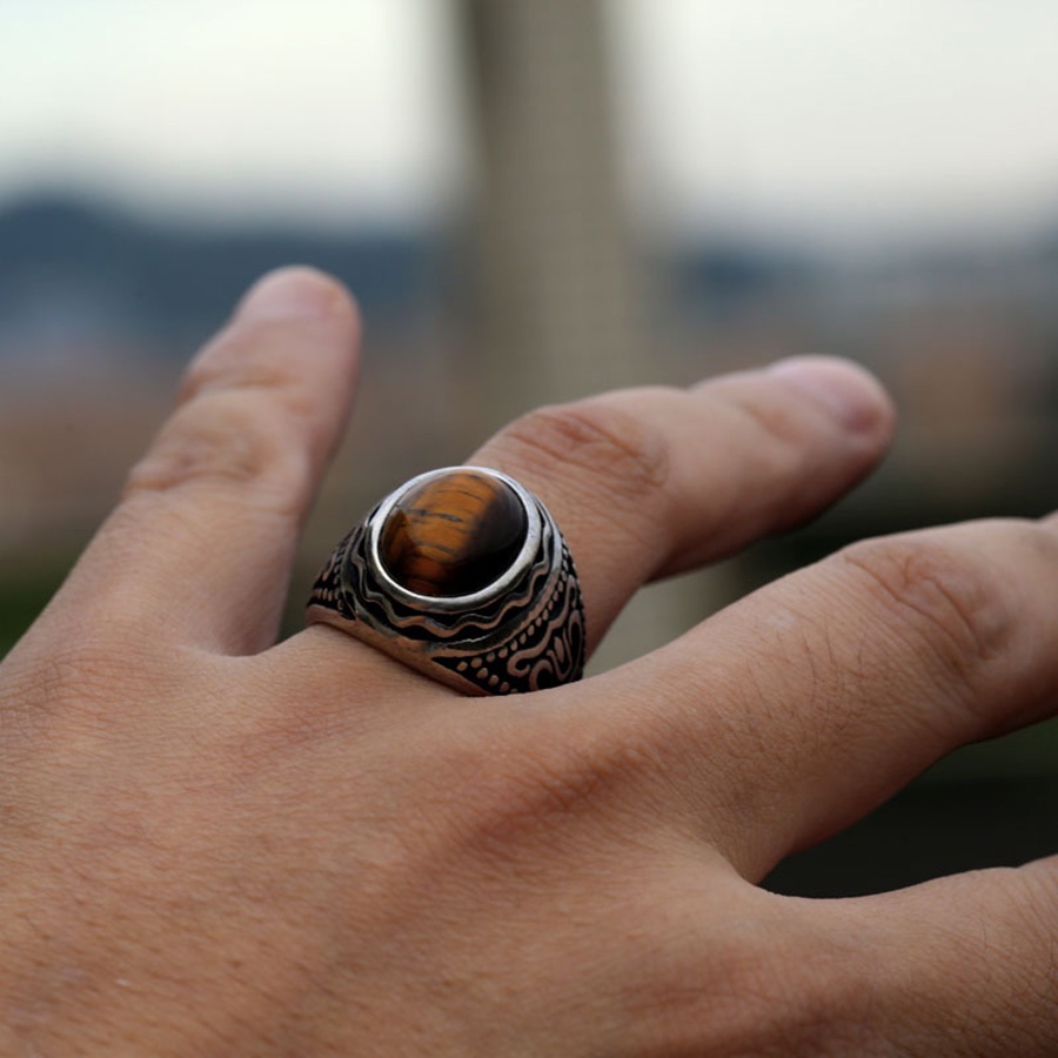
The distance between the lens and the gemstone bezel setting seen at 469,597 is 18.0 centimeters.
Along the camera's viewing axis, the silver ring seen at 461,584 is 18.0 centimeters out.
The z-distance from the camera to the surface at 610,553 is 20.7 centimeters.
